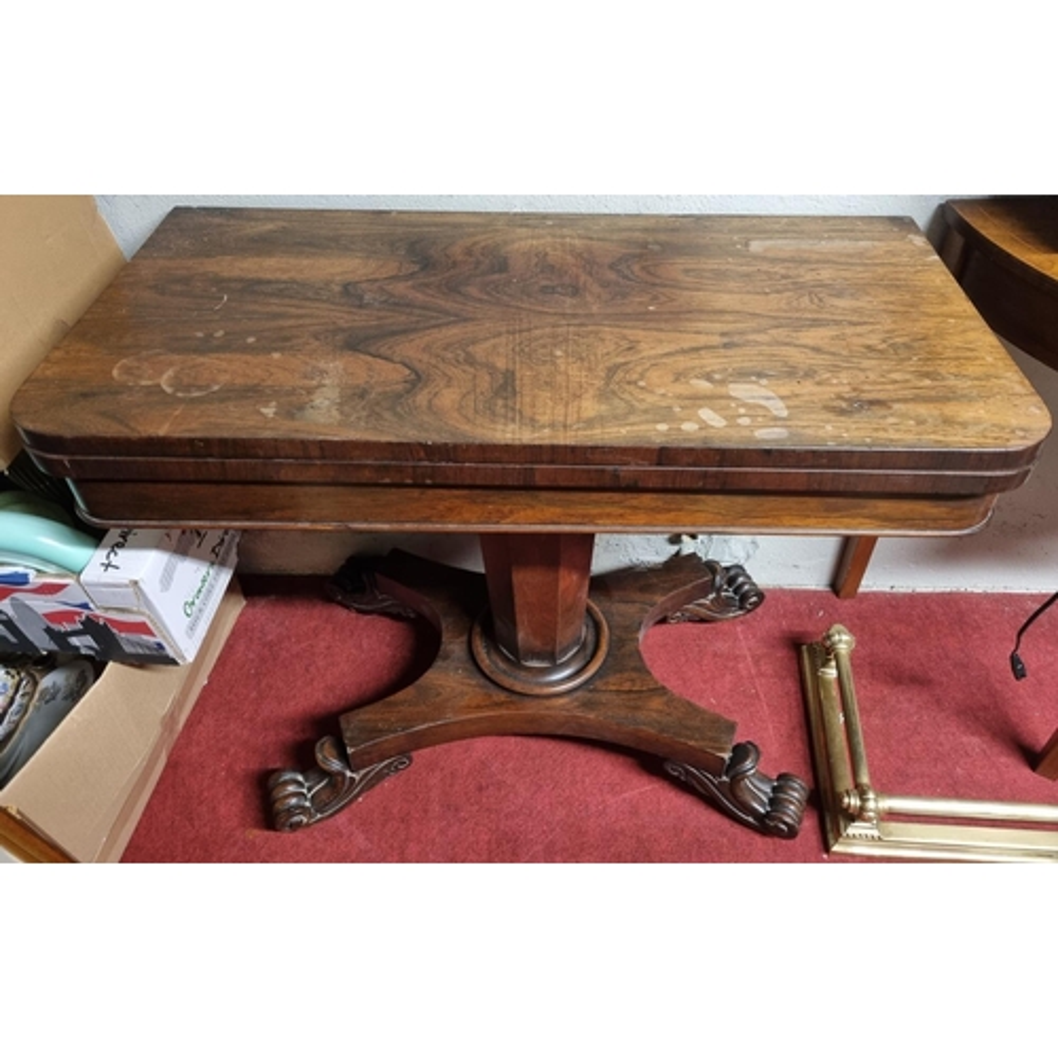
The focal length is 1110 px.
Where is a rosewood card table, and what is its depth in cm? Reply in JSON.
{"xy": [538, 439], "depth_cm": 94.2}
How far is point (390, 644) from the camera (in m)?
1.516
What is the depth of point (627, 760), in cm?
138.2
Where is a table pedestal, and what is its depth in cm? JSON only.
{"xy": [540, 676], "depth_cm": 134.8}
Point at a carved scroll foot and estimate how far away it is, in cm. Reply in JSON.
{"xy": [324, 786], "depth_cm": 131.7}
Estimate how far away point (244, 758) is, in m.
1.388
